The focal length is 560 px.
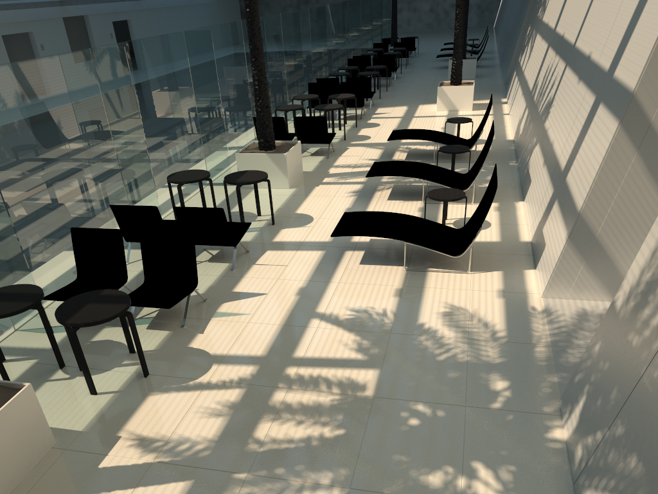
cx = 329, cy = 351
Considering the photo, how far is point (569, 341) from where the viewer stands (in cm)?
576

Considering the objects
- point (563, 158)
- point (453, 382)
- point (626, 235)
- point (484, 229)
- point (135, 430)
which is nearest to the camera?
point (135, 430)

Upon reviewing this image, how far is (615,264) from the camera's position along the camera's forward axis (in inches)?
242

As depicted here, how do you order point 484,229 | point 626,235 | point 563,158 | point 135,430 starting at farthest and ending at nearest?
point 484,229 > point 563,158 > point 626,235 > point 135,430

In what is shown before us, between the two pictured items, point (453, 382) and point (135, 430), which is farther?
point (453, 382)

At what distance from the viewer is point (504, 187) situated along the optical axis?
10.0 metres

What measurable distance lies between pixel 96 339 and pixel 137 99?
435 cm

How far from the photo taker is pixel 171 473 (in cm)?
446

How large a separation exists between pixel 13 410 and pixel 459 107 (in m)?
15.0

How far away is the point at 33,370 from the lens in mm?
5821

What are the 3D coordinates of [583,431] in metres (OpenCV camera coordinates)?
(1.92, 0.61, 4.24)

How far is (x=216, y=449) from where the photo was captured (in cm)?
467

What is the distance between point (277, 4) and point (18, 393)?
150 ft

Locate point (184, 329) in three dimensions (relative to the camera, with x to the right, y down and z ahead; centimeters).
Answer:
(-164, -25, 636)

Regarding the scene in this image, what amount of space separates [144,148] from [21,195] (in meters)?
2.09

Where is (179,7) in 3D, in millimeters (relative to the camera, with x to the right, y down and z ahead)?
(-8555, -19676, 32080)

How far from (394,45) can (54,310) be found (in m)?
23.4

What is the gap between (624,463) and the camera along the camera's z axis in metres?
3.46

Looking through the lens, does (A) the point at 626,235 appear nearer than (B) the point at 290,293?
Yes

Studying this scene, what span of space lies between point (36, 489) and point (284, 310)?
10.7 feet

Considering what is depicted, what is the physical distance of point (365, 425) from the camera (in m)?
4.83

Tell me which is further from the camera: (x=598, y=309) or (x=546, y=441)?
(x=598, y=309)

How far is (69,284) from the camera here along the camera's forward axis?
687 cm
